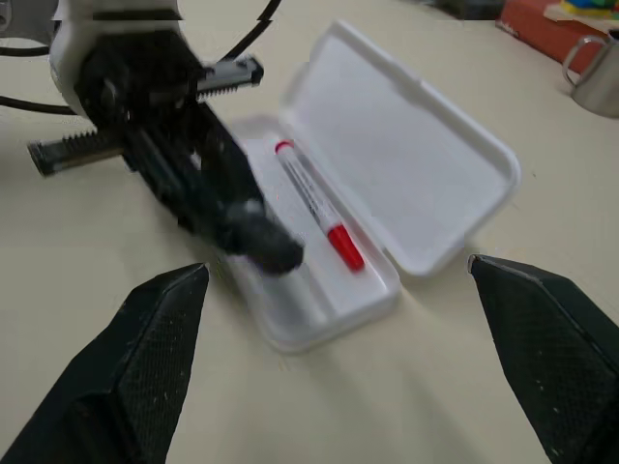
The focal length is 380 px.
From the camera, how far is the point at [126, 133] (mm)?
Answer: 161 mm.
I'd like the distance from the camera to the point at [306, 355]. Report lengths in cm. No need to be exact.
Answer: 20 cm.
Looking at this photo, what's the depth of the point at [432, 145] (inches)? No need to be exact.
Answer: 9 in.
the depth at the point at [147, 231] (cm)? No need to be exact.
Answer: 24 cm.
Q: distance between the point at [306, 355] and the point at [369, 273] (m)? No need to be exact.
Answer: 0.07 m.
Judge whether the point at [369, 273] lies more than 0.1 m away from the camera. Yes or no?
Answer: Yes.
